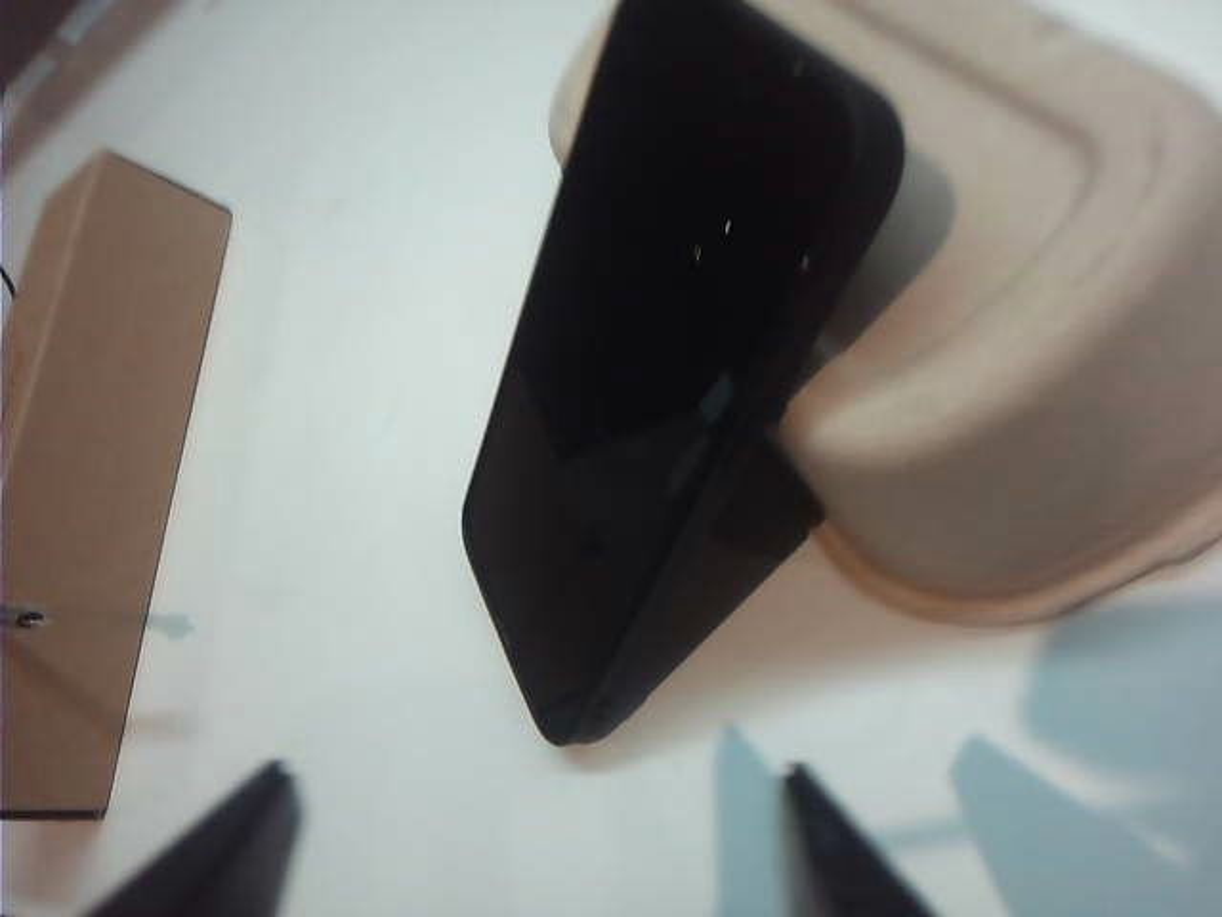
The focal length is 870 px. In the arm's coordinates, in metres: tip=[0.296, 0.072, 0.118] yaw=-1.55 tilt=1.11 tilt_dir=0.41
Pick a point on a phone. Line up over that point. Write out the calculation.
Phone: pixel (671, 362)
Spot straight below the gripper: (882, 825)
Offset right in the picture ≈ -0.007 m
Offset up in the picture ≈ 0.075 m
Picture right, in the arm's axes = (cos(yaw), sin(yaw)) = (cos(-1.55), sin(-1.55)) = (0.021, -1.000)
Picture up, in the arm's axes = (-sin(yaw), cos(yaw)) = (1.000, 0.021)
Move = offset right × picture right + offset up × picture up = -0.007 × (0.021, -1.000) + 0.075 × (1.000, 0.021) = (0.075, 0.009) m
Target = tip + move = (0.296, 0.072) + (0.075, 0.009) = (0.371, 0.081) m
Distance to move = √(0.075² + 0.009²) = 0.076 m
Lined up to begin with (within 0.02 m)? 0.076 ≥ 0.02, so no
